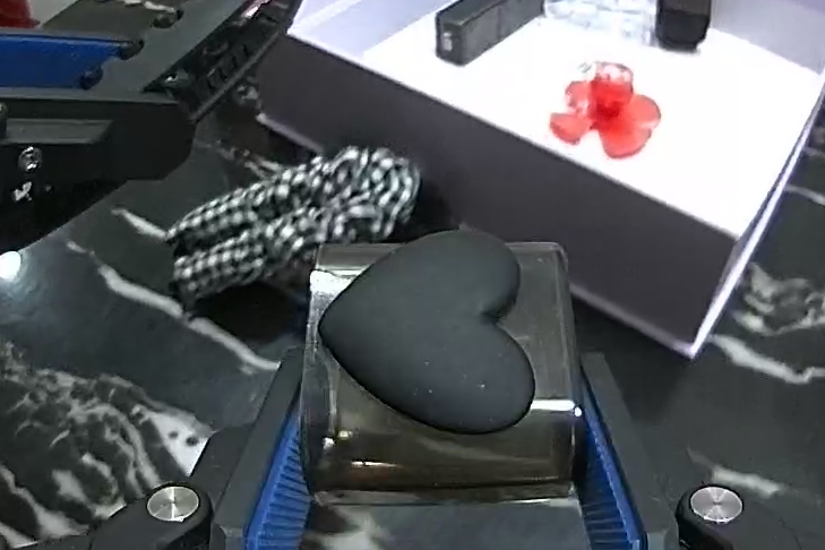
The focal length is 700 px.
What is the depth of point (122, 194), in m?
0.29
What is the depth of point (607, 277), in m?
0.24
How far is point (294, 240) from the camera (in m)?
0.22
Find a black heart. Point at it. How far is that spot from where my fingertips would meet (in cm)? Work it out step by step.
Where the fingertips would meet: at (452, 377), depth ≈ 12.9 cm
Black heart: at (412, 329), depth ≈ 10.2 cm
Ahead = object depth − fingertip depth = 10.2 − 12.9 = -2.7 cm
Right of the fingertips ≈ -0.6 cm
Down from the fingertips ≈ -1.5 cm
Total distance = √(ahead² + right² + down²) = √((-2.7)² + (-0.6)² + (-1.5)²) = 3.1 cm
